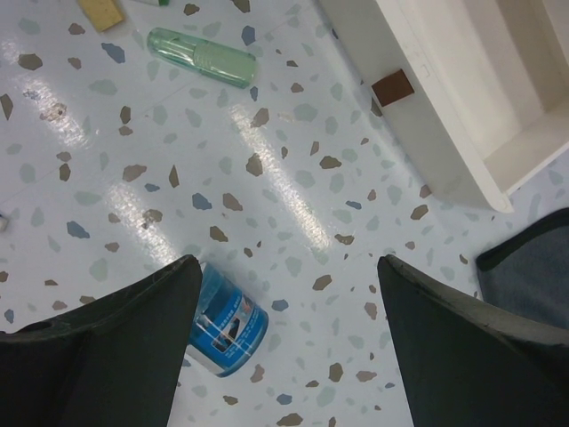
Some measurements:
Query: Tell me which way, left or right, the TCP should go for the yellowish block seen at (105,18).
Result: Left
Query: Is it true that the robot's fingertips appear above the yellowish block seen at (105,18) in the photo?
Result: No
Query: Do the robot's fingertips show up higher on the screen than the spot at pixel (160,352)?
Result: Yes
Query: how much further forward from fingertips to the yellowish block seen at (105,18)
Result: 19.5 centimetres
